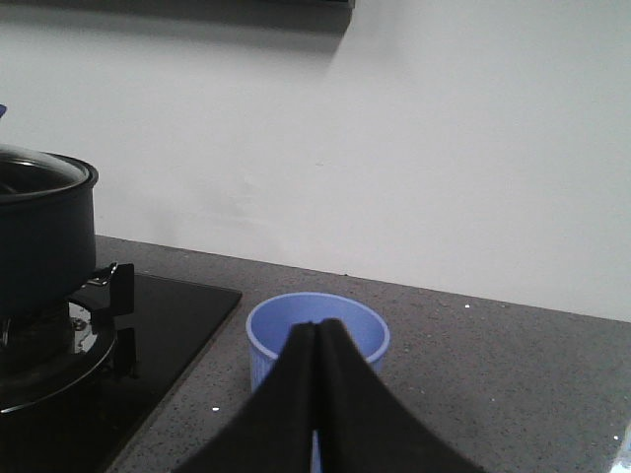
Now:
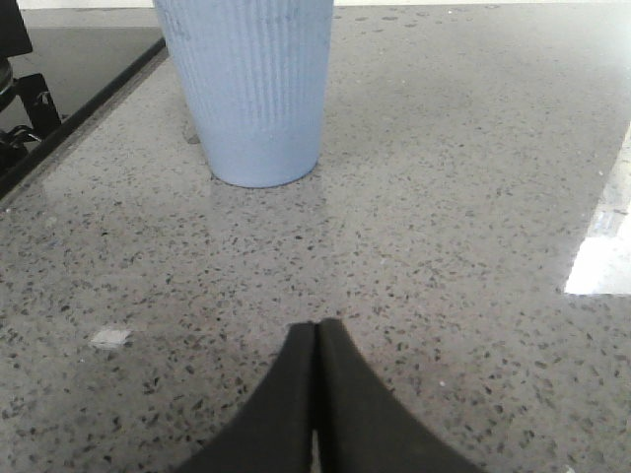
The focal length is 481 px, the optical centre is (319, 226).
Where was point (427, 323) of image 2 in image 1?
out of view
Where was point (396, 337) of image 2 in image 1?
out of view
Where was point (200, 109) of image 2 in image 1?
hidden
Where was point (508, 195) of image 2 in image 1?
out of view
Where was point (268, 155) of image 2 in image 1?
out of view
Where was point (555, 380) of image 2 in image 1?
out of view
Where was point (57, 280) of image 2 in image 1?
out of view
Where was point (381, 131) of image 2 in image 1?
hidden
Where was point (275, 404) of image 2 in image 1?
on the gripper
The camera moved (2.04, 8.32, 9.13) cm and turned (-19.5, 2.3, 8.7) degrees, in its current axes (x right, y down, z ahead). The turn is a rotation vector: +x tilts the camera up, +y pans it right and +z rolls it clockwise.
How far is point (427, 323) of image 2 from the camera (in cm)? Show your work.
In image 1: out of view, so can't triangulate
Depth by eye ≈ 16.4 cm
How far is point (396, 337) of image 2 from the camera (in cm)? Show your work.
In image 1: out of view, so can't triangulate
Depth by eye ≈ 16.0 cm
